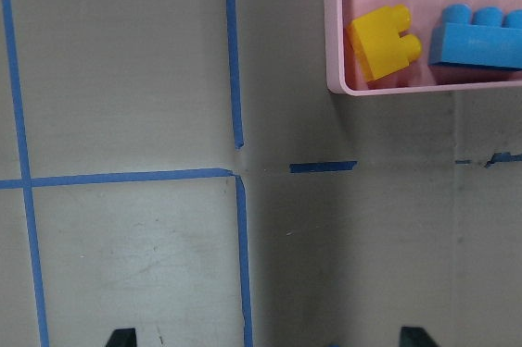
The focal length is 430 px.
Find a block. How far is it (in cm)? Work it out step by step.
Position in the image: (487, 40)
Edge pixels: (479, 67), (484, 7)
Apparent size = √((484 − 479)² + (67 − 7)²) = 60 px
Physical size ≈ 6.0 cm
Distance = focal length × physical size / apparent size = 430 × 6.0 / 60 = 43.0 cm
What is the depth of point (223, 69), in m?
0.47
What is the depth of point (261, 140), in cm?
47.4
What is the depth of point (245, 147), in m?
0.47
